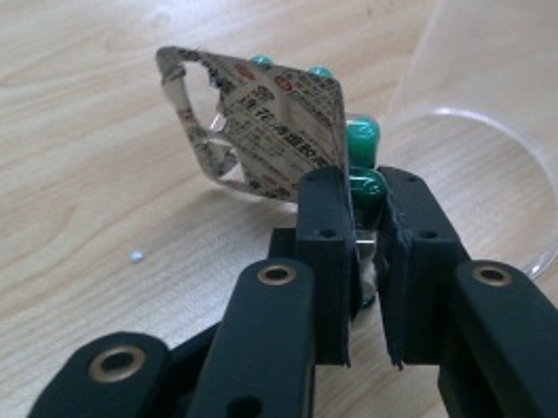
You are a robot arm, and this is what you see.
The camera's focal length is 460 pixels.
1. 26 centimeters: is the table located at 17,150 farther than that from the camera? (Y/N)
N.
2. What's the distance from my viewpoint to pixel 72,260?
14.3 centimeters.
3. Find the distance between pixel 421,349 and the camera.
8.4 centimeters.
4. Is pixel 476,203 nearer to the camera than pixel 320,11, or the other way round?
Pixel 476,203.
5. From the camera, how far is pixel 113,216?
14.9 centimeters.
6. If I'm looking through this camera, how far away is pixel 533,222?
14.2 centimeters.
